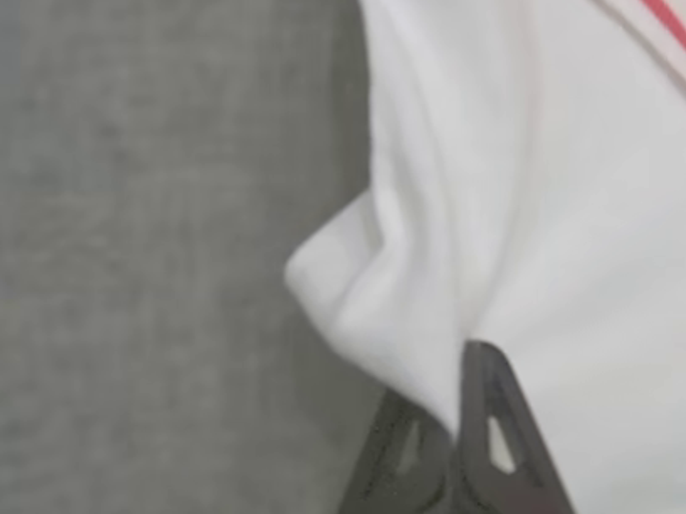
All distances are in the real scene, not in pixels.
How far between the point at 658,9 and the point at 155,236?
0.09 metres

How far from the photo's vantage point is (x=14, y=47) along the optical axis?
0.313 feet

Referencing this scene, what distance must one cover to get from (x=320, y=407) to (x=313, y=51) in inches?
1.93

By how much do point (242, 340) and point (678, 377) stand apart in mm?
84

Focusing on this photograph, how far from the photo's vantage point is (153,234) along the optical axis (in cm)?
10.4

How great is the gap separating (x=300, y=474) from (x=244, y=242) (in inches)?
1.34

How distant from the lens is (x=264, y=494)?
115 millimetres

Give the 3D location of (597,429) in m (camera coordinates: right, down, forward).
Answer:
(0.044, 0.030, 0.136)

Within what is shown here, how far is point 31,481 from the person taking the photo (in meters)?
0.10

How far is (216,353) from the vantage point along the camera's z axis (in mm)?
109

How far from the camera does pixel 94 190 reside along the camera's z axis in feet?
0.33

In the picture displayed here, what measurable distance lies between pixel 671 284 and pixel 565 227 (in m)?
0.03

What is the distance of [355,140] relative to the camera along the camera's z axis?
0.12m

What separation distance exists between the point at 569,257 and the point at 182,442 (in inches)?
2.59

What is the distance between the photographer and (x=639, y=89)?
0.451ft

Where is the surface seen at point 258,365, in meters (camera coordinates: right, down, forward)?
(-0.011, 0.015, 0.112)

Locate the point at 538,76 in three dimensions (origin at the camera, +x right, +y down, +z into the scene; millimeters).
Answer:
(30, -28, 126)

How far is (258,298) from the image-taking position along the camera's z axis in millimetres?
111
